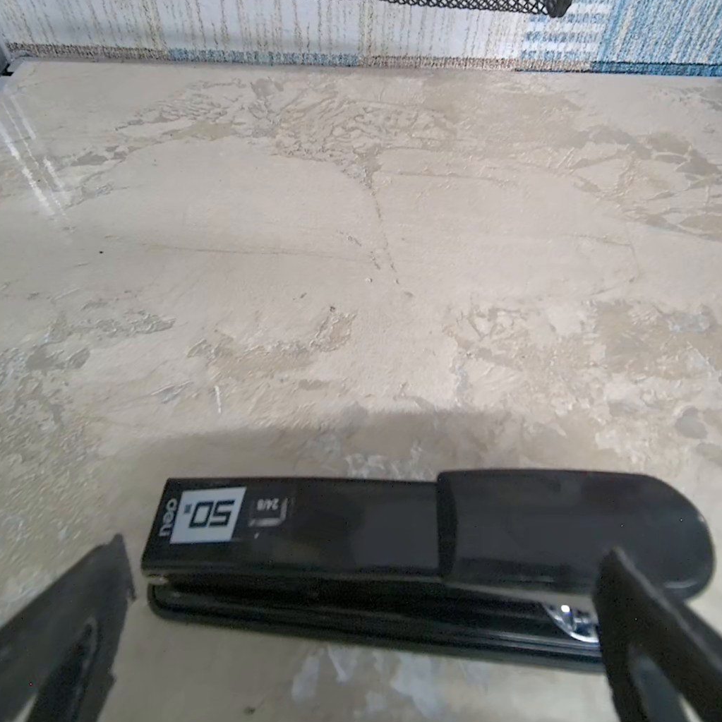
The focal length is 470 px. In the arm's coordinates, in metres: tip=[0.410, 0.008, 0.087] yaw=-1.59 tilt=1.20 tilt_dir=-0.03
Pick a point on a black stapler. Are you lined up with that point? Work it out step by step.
Black stapler: pixel (415, 540)
Where the gripper would land if lowered straight down: (350, 640)
Offset right in the picture ≈ 0.016 m
Offset up in the picture ≈ 0.013 m
Picture right, in the arm's axes = (cos(yaw), sin(yaw)) = (cos(-1.59), sin(-1.59)) = (-0.019, -1.000)
Picture up, in the arm's axes = (-sin(yaw), cos(yaw)) = (1.000, -0.019)
Move = offset right * picture right + offset up * picture up = 0.016 * (-0.019, -1.000) + 0.013 * (1.000, -0.019) = (0.013, -0.016) m
New position = tip + move = (0.410, 0.008) + (0.013, -0.016) = (0.423, -0.008) m
Length of the move = sqrt(0.013^2 + (-0.016)^2) = 0.021 m
Lined up (within 0.02 m)? 0.021 >= 0.02, so no
